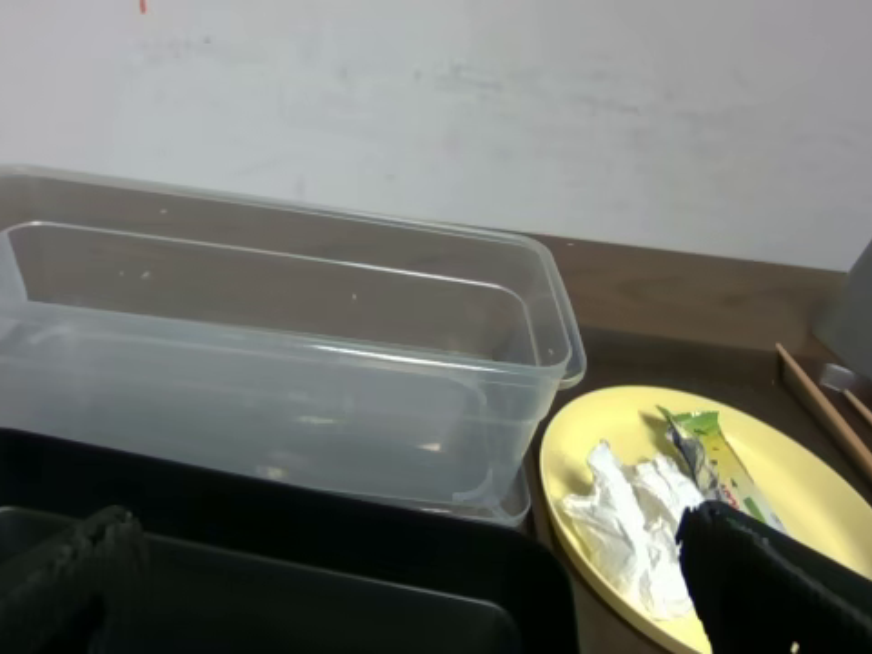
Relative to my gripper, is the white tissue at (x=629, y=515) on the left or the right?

right

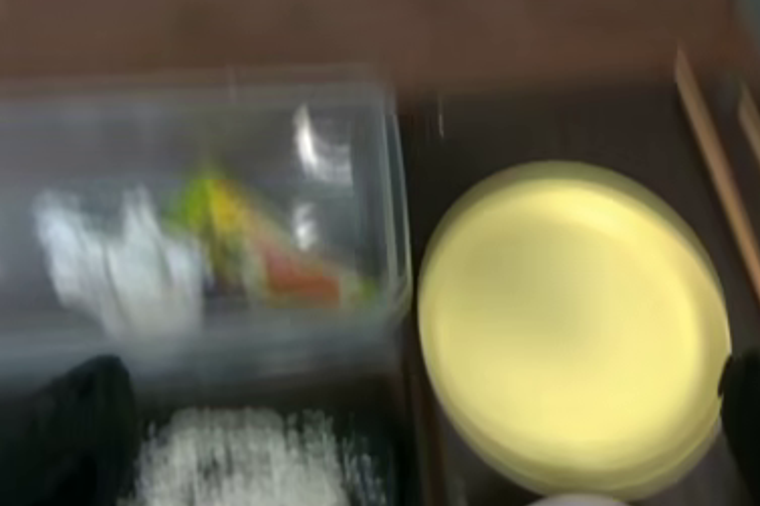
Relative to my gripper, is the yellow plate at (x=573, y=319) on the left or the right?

right

